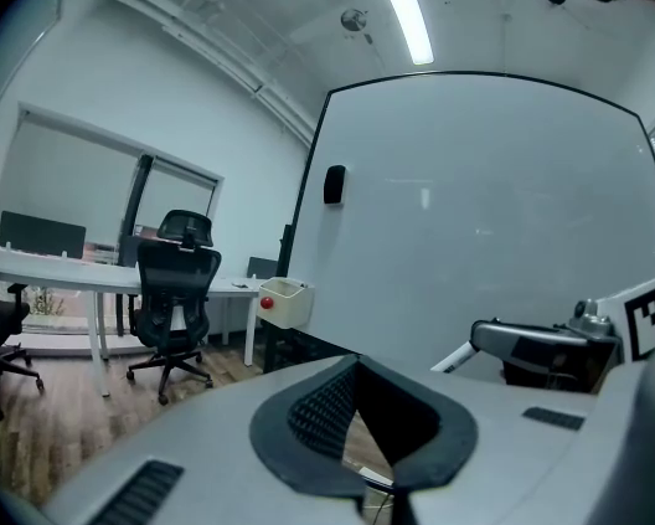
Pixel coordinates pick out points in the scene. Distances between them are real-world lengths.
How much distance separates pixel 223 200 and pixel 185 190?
429mm

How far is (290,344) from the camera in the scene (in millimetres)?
1498

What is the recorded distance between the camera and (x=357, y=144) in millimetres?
504

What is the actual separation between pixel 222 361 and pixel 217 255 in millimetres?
1083

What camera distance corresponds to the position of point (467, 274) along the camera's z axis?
326 mm

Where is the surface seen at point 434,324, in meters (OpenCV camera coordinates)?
(0.228, 0.135, 0.350)

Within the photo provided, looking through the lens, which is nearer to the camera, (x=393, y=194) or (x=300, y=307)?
(x=393, y=194)

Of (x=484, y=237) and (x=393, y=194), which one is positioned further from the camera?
(x=393, y=194)

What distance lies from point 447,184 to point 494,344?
377 millimetres

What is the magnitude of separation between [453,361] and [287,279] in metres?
0.491

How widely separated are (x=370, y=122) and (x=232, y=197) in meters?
1.975

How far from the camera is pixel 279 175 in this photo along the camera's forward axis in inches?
97.29

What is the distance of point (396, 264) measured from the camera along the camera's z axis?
411 mm

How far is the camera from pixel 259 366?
5.402 feet

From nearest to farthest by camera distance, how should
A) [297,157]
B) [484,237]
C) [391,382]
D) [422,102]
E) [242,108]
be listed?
[391,382] < [484,237] < [422,102] < [242,108] < [297,157]

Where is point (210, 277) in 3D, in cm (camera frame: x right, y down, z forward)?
(-80.9, 9.8, 121.1)

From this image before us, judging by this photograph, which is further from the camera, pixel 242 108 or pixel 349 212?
pixel 242 108

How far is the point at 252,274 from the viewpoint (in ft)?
7.051

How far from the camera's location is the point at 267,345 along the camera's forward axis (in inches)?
23.77

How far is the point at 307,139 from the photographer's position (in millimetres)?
2515

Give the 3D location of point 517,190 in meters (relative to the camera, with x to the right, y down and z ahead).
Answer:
(0.410, -0.164, 0.274)

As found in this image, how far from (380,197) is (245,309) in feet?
7.288

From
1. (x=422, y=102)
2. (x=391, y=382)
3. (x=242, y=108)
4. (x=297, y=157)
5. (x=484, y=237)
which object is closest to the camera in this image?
(x=391, y=382)
